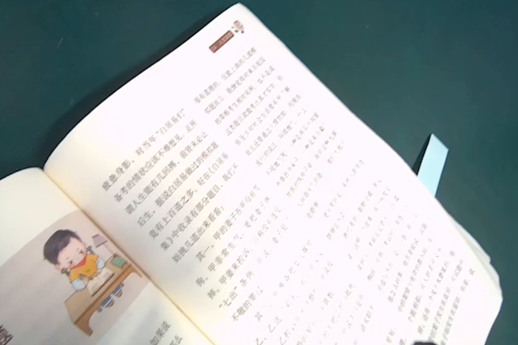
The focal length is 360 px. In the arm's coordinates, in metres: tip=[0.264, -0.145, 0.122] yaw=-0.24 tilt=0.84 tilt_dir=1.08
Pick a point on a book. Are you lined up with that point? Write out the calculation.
Book: pixel (199, 282)
Where the gripper would land if lowered straight down: (192, 302)
Offset right in the image ~ 0.003 m
Offset up in the image ~ 0.009 m
Image right, in the arm's axes = (cos(yaw), sin(yaw)) = (cos(-0.24), sin(-0.24)) = (0.971, -0.238)
Image up, in the arm's axes = (-sin(yaw), cos(yaw)) = (0.238, 0.971)
Move = offset right * image right + offset up * image up = 0.003 * (0.971, -0.238) + 0.009 * (0.238, 0.971) = (0.005, 0.008) m
Target = tip + move = (0.264, -0.145) + (0.005, 0.008) = (0.269, -0.137) m
Distance to move = sqrt(0.005**2 + 0.008**2) = 0.009 m
Lined up (within 0.02 m)? 0.009 < 0.02, so yes
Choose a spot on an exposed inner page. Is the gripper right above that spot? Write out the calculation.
Exposed inner page: pixel (273, 215)
Where the gripper would land if lowered straight down: (192, 302)
Offset right in the image ~ 0.045 m
Offset up in the image ~ 0.041 m
Image right, in the arm's axes = (cos(yaw), sin(yaw)) = (cos(-0.24), sin(-0.24)) = (0.971, -0.238)
Image up, in the arm's axes = (-sin(yaw), cos(yaw)) = (0.238, 0.971)
Move = offset right * image right + offset up * image up = 0.045 * (0.971, -0.238) + 0.041 * (0.238, 0.971) = (0.053, 0.029) m
Target = tip + move = (0.264, -0.145) + (0.053, 0.029) = (0.317, -0.116) m
Distance to move = sqrt(0.053**2 + 0.029**2) = 0.060 m
Lined up (within 0.02 m)? 0.060 >= 0.02, so no
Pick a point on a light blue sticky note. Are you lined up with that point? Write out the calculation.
Light blue sticky note: pixel (436, 151)
Where the gripper would land if lowered straight down: (192, 302)
Offset right in the image ~ 0.184 m
Offset up in the image ~ 0.091 m
Image right, in the arm's axes = (cos(yaw), sin(yaw)) = (cos(-0.24), sin(-0.24)) = (0.971, -0.238)
Image up, in the arm's axes = (-sin(yaw), cos(yaw)) = (0.238, 0.971)
Move = offset right * image right + offset up * image up = 0.184 * (0.971, -0.238) + 0.091 * (0.238, 0.971) = (0.200, 0.045) m
Target = tip + move = (0.264, -0.145) + (0.200, 0.045) = (0.464, -0.100) m
Distance to move = sqrt(0.200**2 + 0.045**2) = 0.205 m
Lined up (within 0.02 m)? 0.205 >= 0.02, so no
